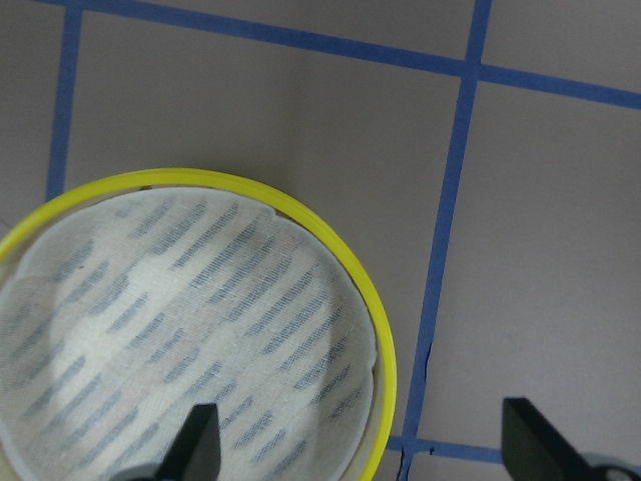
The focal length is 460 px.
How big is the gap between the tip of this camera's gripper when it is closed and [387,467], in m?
0.17

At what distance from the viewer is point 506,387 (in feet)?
0.98

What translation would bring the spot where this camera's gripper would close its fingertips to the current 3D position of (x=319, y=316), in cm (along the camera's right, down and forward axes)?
(-1.5, -1.5, 10.4)

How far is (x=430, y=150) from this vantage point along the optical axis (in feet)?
0.92

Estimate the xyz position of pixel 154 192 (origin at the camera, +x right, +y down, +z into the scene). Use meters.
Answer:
(-0.092, -0.024, 0.248)

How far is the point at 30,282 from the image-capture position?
0.25m

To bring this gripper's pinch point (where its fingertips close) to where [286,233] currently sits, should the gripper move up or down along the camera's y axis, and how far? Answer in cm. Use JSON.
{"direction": "up", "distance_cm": 6.2}

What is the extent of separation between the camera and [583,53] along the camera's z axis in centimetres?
28.0

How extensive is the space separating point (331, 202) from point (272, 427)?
0.14 m

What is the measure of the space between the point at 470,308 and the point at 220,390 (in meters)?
0.16

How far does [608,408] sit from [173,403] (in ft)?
0.90

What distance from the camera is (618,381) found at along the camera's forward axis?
0.30 m

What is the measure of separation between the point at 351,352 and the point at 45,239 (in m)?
0.18

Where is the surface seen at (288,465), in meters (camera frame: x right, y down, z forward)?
(-0.022, 0.133, 0.270)

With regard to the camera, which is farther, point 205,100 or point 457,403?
point 457,403

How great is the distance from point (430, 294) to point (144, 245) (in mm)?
172

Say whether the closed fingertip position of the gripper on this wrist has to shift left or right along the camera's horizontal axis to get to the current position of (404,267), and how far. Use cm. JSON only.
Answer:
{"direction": "right", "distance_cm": 3.7}

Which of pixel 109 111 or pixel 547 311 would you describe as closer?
pixel 109 111

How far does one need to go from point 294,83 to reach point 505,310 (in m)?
0.19

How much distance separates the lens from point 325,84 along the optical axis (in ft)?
0.90

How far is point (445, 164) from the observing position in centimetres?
28.3

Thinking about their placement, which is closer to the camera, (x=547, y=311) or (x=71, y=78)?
(x=71, y=78)

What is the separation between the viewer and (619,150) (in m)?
0.29

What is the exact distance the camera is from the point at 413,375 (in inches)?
11.61

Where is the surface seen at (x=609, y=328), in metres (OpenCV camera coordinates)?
(0.182, 0.058, 0.297)
